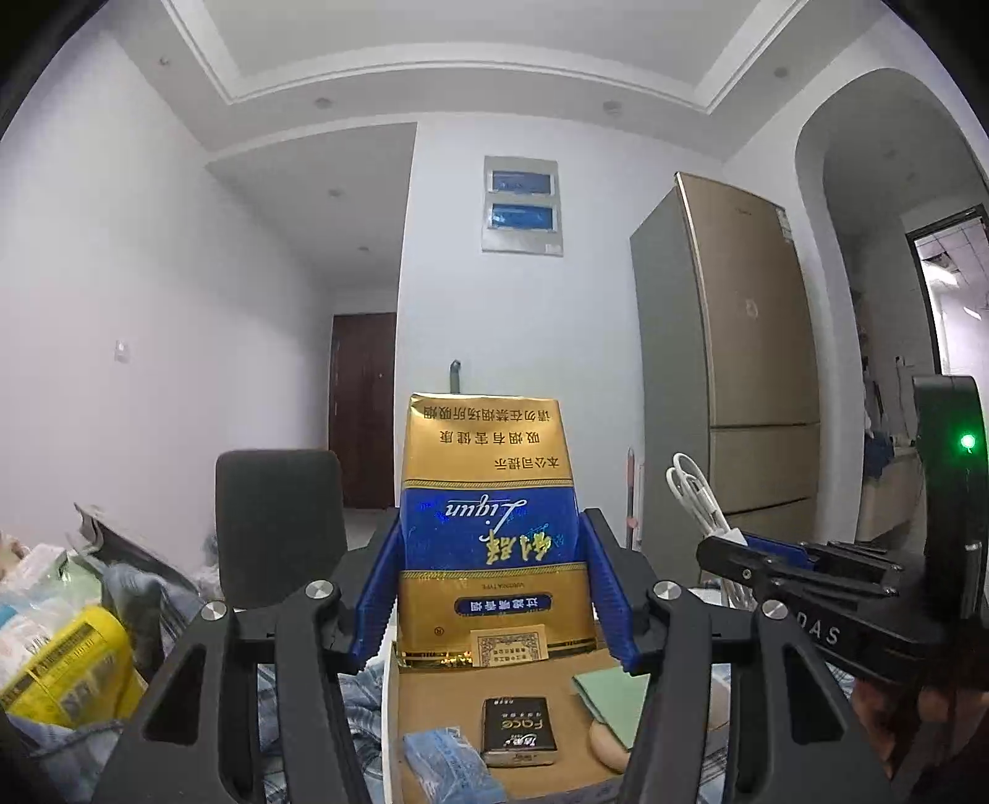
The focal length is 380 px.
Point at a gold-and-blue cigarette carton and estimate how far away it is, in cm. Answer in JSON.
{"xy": [489, 526], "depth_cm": 10.3}
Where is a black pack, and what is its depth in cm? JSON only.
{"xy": [518, 733], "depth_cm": 19.3}
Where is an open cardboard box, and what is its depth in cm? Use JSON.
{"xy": [432, 692], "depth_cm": 25.9}
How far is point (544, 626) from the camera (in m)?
0.09
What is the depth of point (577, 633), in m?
0.09
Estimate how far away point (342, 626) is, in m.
0.07
